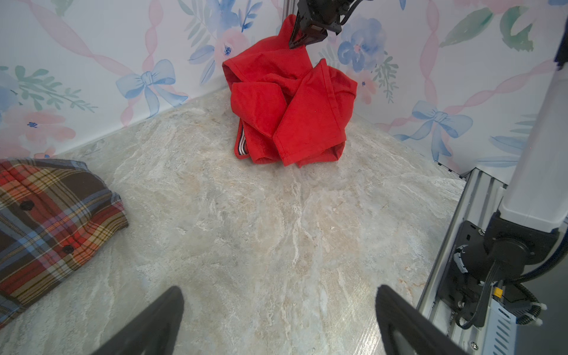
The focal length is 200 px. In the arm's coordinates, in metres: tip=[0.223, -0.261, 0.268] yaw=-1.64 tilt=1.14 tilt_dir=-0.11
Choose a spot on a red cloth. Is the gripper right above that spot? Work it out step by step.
Red cloth: at (293, 101)
Going straight down, the gripper lands at: (262, 334)
Error right in the picture ≈ 0.047 m
Error up in the picture ≈ 0.388 m
Picture right, in the arm's axes = (cos(yaw), sin(yaw)) = (cos(-1.64), sin(-1.64)) = (-0.069, -0.998)
Picture up, in the arm's axes = (-sin(yaw), cos(yaw)) = (0.998, -0.069)
Move = error right * picture right + error up * picture up = 0.047 * (-0.069, -0.998) + 0.388 * (0.998, -0.069) = (0.384, -0.074) m
Target = tip + move = (0.223, -0.261) + (0.384, -0.074) = (0.607, -0.335) m
Length of the move = sqrt(0.384^2 + (-0.074)^2) = 0.391 m
Lined up (within 0.02 m)? 0.391 >= 0.02, so no
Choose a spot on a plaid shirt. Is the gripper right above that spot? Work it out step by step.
Plaid shirt: at (62, 213)
Going straight down, the gripper lands at: (262, 334)
Error right in the picture ≈ -0.303 m
Error up in the picture ≈ 0.132 m
Picture right, in the arm's axes = (cos(yaw), sin(yaw)) = (cos(-1.64), sin(-1.64)) = (-0.069, -0.998)
Picture up, in the arm's axes = (-sin(yaw), cos(yaw)) = (0.998, -0.069)
Move = error right * picture right + error up * picture up = -0.303 * (-0.069, -0.998) + 0.132 * (0.998, -0.069) = (0.153, 0.293) m
Target = tip + move = (0.223, -0.261) + (0.153, 0.293) = (0.376, 0.032) m
Length of the move = sqrt(0.153^2 + 0.293^2) = 0.331 m
Lined up (within 0.02 m)? 0.331 >= 0.02, so no
